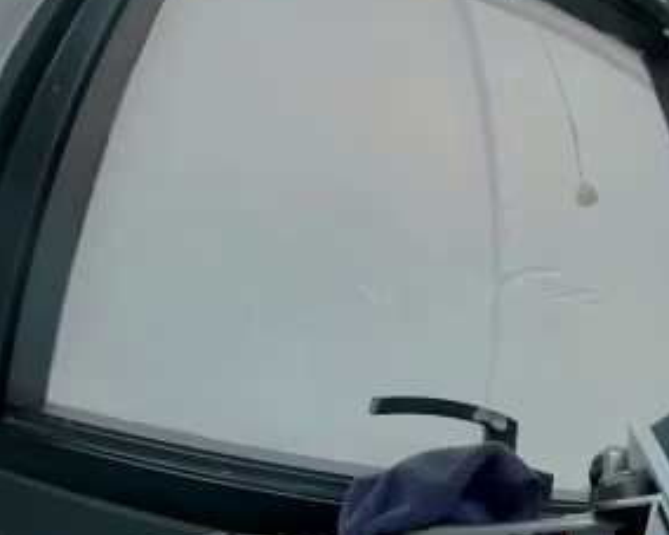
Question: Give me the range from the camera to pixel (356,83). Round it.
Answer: 41 centimeters.

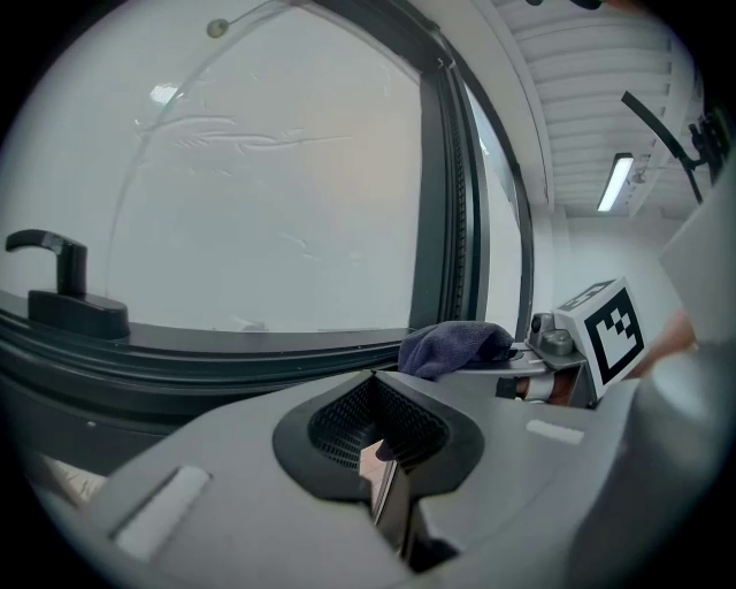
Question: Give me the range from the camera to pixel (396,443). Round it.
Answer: 8 centimeters.

